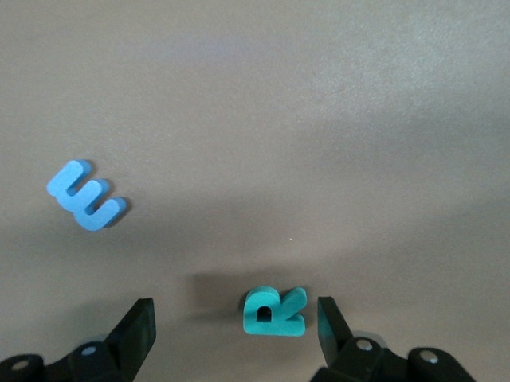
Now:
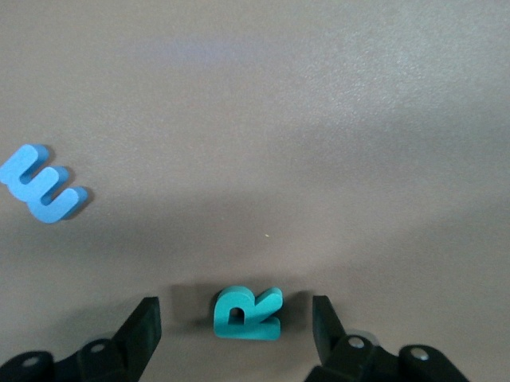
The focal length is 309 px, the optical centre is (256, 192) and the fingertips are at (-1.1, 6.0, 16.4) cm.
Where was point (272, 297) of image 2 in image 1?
[296, 296]
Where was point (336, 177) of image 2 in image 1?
[345, 174]
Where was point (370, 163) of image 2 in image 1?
[377, 160]
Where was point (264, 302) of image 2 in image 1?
[290, 301]
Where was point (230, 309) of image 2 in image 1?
[258, 308]
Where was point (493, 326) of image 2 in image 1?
[507, 323]
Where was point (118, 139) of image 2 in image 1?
[152, 152]
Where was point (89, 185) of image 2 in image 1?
[128, 196]
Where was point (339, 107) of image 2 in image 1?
[346, 105]
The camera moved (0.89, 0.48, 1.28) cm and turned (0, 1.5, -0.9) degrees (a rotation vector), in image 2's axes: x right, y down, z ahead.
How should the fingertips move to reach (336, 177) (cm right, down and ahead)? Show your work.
Match in image 1: (345, 174)
Lens distortion: small
Corrected for the turn = (345, 174) rotated by (0, -1.5, 0.9) degrees = (337, 175)
Shift in y = 175 − 177 = -2 px, too small to triangulate
Depth ≈ 15.2 cm
Right of the camera = (x − centre x) × depth / focal length = (336 − 256) × 15.2 / 309 = 3.9 cm
Down from the camera = (y − centre y) × depth / focal length = (177 − 192) × 15.2 / 309 = -0.7 cm
From the fingertips = (right, down, depth) − fingertips = (3.9, -0.7, 15.2) − (-1.1, 6.0, 16.4) = (5.0, -6.7, -1.2) cm
Would the fingertips close on that exact spot? no
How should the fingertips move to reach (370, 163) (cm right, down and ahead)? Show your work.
Match in image 1: (377, 160)
Lens distortion: small
Corrected for the turn = (377, 160) rotated by (0, -1.5, 0.9) degrees = (368, 162)
Shift in x = 368 − 370 = -2 px, too small to triangulate
Depth ≈ 15.1 cm
Right of the camera = (x − centre x) × depth / focal length = (370 − 256) × 15.1 / 309 = 5.6 cm
Down from the camera = (y − centre y) × depth / focal length = (163 − 192) × 15.1 / 309 = -1.4 cm
From the fingertips = (right, down, depth) − fingertips = (5.6, -1.4, 15.1) − (-1.1, 6.0, 16.4) = (6.7, -7.4, -1.3) cm
Would the fingertips close on that exact spot? no
